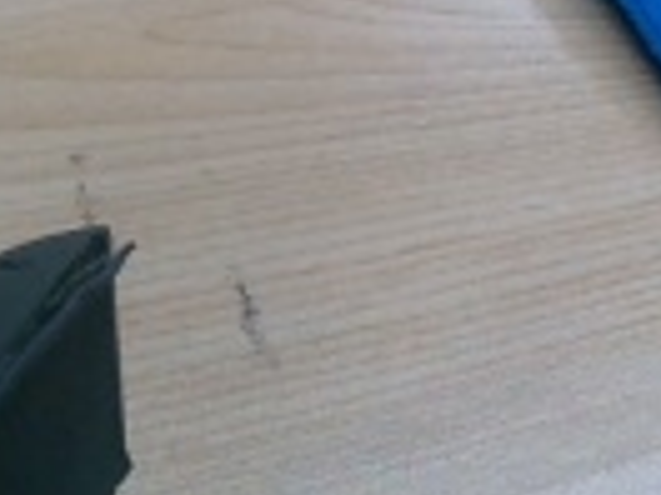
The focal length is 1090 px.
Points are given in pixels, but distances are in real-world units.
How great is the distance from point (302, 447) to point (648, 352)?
2.26 inches

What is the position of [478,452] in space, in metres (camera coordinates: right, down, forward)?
(0.022, 0.030, 0.160)

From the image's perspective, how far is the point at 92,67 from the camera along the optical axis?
0.647ft

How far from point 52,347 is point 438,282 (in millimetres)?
101

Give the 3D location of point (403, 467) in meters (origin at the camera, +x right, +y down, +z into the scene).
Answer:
(0.011, 0.032, 0.158)

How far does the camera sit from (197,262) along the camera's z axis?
0.175m

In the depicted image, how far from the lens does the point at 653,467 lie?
160 millimetres

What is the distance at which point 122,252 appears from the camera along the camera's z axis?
170 millimetres

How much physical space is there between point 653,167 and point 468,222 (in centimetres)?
3.7

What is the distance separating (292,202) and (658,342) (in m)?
0.064

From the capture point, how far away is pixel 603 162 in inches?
7.60

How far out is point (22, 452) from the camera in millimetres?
78

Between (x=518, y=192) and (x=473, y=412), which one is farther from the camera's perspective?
(x=518, y=192)

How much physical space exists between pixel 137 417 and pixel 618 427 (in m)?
0.072

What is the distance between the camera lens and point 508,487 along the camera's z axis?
157 mm

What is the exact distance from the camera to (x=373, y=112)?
0.643ft

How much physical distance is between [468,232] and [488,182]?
0.012m

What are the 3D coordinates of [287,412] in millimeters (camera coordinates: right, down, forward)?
(-6, 24, 162)

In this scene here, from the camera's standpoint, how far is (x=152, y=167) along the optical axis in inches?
7.30

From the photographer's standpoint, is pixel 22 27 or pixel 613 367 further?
pixel 22 27
